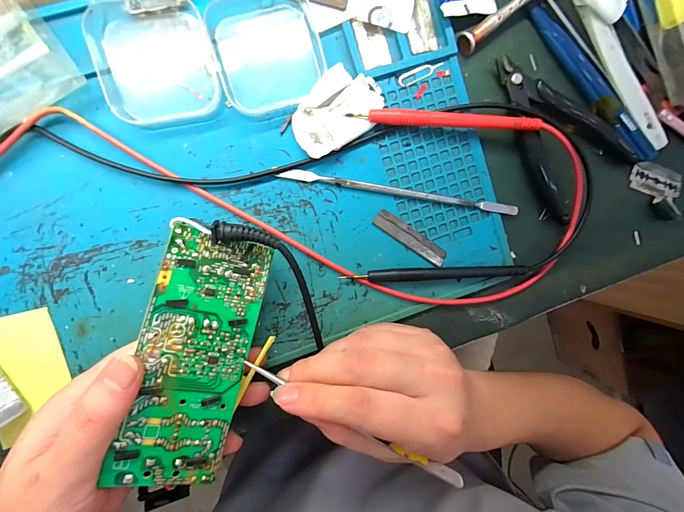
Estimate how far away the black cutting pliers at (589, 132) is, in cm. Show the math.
Edge pixels: (502, 56), (561, 222)
True span across the view ≈ 12.4 cm
Apparent span = √((561 − 502)² + (222 − 56)²) = 176 px
Focal length ≈ 320 px
Depth = focal length × true span ÷ apparent span = 320 × 12.4 ÷ 176 = 22.5 cm
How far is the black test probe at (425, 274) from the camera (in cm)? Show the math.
Edge pixels: (338, 277), (534, 271)
True span across the view ≈ 13.6 cm
Apparent span = √((534 − 338)² + (277 − 271)²) = 196 px
Depth = focal length × true span ÷ apparent span = 320 × 13.6 ÷ 196 = 22.2 cm
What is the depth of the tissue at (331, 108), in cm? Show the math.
Edge pixels: (371, 77), (307, 154)
True span across the view ≈ 6.4 cm
Apparent span = √((371 − 307)² + (154 − 77)²) = 100 px
Depth = focal length × true span ÷ apparent span = 320 × 6.4 ÷ 100 = 20.5 cm
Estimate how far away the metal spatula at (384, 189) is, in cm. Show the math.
Edge pixels: (281, 172), (517, 213)
True span across the view ≈ 16.3 cm
Apparent span = √((517 − 281)² + (213 − 172)²) = 240 px
Depth = focal length × true span ÷ apparent span = 320 × 16.3 ÷ 240 = 21.7 cm
